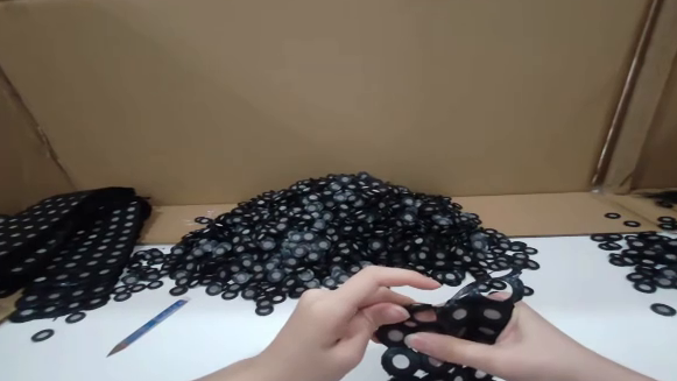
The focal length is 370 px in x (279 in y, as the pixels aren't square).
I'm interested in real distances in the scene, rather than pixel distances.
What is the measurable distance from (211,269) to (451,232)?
0.314 m

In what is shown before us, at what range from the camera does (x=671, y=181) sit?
61.4cm

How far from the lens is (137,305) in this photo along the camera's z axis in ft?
1.339

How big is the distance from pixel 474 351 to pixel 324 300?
0.319ft

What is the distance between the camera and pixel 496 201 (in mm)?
636

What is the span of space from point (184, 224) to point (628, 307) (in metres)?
0.617

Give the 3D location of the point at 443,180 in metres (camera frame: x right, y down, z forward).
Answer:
(0.188, -0.021, 0.664)

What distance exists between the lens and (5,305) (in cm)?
41.9

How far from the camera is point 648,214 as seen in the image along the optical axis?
53.0 centimetres

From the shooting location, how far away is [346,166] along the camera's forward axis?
66.8 cm

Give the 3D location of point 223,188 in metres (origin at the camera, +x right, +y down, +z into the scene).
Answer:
(-0.215, -0.003, 0.699)

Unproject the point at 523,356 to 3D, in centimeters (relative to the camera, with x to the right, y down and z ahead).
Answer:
(10.4, 12.4, 19.5)

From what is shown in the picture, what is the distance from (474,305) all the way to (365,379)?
5.28 inches

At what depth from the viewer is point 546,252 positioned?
1.500ft

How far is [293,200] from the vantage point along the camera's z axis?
0.537 metres

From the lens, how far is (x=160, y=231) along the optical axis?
60.4 centimetres
